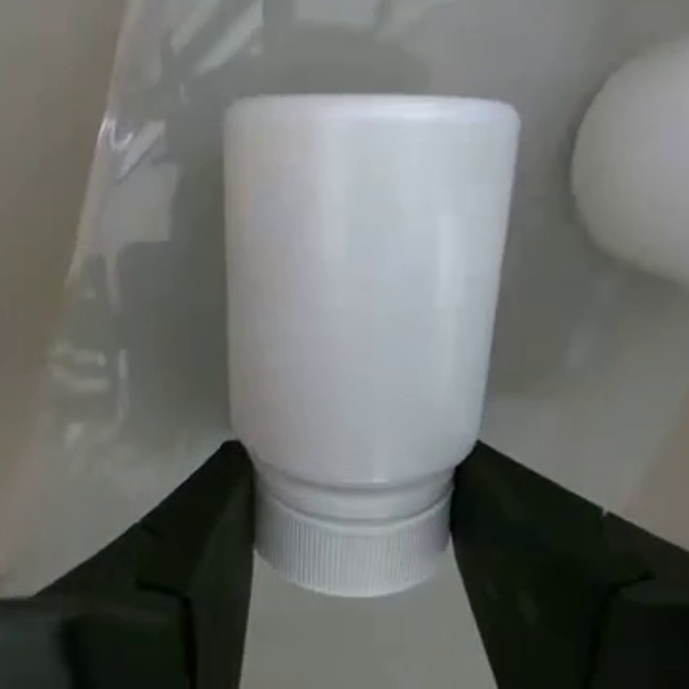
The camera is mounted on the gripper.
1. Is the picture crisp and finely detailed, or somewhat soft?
The picture is somewhat soft, with little fine detail.
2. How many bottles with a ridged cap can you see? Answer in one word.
One
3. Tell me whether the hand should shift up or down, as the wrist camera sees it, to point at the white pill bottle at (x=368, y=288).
Up
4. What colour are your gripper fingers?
My gripper fingers are black.
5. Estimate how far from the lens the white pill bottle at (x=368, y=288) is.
3.1 inches
